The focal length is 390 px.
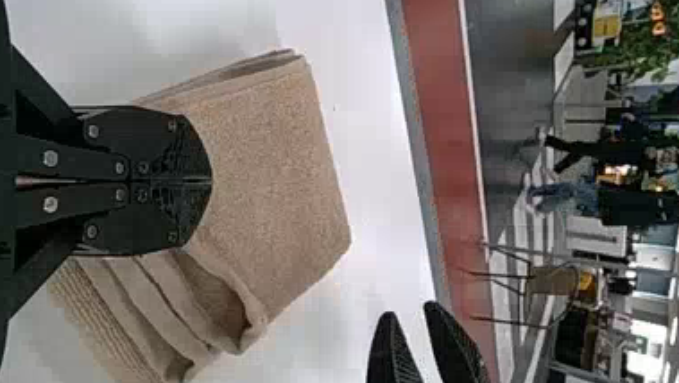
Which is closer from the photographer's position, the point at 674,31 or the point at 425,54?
the point at 425,54

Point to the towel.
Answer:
(266, 163)

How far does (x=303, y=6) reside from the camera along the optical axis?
0.346 meters

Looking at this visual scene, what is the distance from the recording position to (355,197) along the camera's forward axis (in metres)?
0.438

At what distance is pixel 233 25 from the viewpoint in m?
0.291

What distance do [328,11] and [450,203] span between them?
8.661 ft

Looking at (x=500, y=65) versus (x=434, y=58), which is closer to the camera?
(x=434, y=58)

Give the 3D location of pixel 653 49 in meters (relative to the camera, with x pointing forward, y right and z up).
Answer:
(7.110, 5.871, 2.673)

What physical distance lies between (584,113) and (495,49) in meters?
3.788

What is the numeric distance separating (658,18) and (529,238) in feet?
19.448

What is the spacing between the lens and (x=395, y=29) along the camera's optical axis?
6.639ft

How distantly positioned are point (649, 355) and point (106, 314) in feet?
36.369

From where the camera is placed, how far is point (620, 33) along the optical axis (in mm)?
7457

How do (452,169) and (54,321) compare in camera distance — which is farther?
(452,169)

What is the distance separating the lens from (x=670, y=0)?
788.7 cm

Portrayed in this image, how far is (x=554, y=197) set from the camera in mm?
5437

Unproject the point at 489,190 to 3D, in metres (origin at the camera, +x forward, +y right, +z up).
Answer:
(3.660, 1.421, 0.011)

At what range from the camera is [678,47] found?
7.201 m
